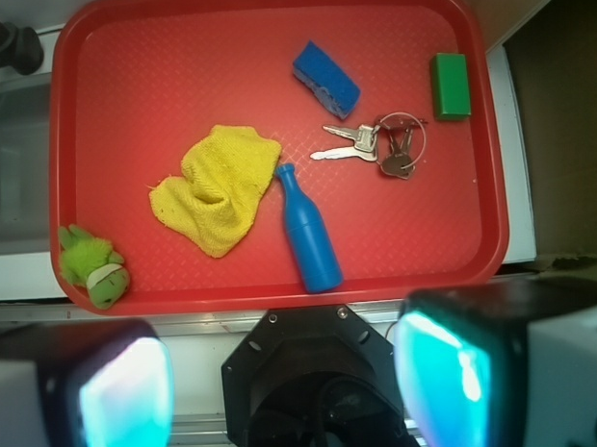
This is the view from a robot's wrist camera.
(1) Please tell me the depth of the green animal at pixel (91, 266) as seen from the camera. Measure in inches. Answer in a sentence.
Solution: The distance from the camera to the green animal at pixel (91, 266) is 9.6 in.
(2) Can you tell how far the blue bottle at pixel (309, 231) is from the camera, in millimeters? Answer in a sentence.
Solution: Along the camera's viewing axis, the blue bottle at pixel (309, 231) is 254 mm out.
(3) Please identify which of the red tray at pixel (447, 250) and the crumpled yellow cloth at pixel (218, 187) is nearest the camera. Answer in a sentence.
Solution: Between the crumpled yellow cloth at pixel (218, 187) and the red tray at pixel (447, 250), the nearer to the camera turns out to be the crumpled yellow cloth.
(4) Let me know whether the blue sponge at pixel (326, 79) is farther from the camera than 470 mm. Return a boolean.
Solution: False
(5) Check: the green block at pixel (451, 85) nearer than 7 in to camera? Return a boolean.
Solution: False
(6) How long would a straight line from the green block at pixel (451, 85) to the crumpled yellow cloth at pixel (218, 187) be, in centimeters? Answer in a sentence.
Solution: The real-world distance between the green block at pixel (451, 85) and the crumpled yellow cloth at pixel (218, 187) is approximately 23.5 cm.
